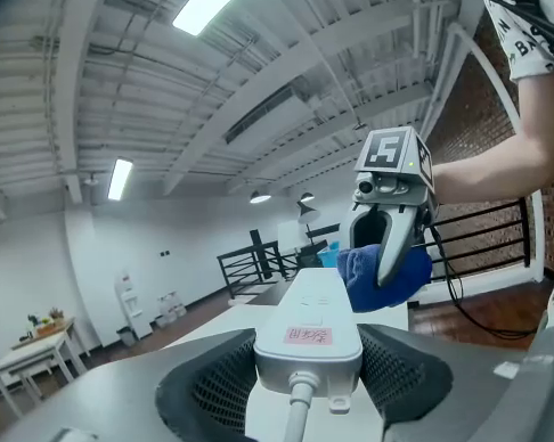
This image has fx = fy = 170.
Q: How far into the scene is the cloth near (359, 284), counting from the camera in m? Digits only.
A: 0.15
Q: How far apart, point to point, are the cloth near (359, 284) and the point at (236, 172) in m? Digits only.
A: 4.69
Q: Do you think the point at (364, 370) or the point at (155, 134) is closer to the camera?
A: point at (364, 370)
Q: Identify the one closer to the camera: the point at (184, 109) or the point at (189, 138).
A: point at (184, 109)
